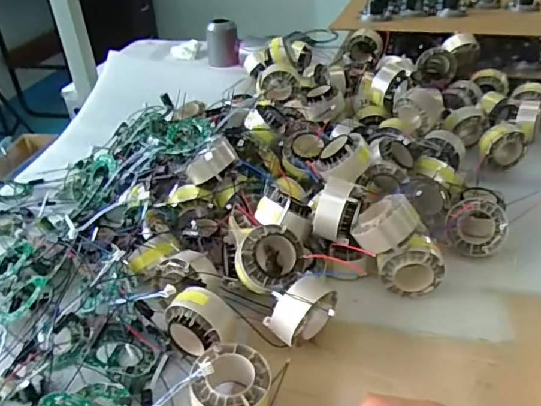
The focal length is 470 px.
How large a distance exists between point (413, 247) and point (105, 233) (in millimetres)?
341

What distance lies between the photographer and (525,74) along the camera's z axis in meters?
0.892

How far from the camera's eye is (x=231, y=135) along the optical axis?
0.627 meters

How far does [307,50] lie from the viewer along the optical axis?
1.055 m

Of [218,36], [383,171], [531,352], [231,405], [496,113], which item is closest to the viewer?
[231,405]

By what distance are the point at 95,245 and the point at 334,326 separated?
266 mm

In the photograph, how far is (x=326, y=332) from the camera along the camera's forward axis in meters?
0.480

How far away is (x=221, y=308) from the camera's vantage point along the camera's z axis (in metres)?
0.455

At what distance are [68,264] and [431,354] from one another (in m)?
0.399

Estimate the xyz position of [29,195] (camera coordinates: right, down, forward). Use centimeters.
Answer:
(-35.6, -1.1, 69.6)

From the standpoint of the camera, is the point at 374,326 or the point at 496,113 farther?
the point at 496,113

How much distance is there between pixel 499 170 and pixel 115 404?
61.2 cm

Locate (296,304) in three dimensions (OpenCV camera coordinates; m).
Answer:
(0.024, 0.091, 0.423)

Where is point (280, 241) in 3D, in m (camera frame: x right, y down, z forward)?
(0.010, 0.039, 0.472)

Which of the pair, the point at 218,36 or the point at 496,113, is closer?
the point at 496,113

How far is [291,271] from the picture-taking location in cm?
46.1

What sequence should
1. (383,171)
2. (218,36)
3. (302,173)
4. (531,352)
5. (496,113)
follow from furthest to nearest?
(218,36), (496,113), (302,173), (383,171), (531,352)

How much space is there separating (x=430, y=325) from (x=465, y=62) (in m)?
0.576

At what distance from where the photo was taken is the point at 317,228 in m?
0.500

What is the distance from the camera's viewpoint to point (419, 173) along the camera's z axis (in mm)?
627

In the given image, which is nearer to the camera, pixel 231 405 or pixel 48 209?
pixel 231 405

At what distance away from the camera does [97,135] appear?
0.928 meters

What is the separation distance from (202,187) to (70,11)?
56.8cm
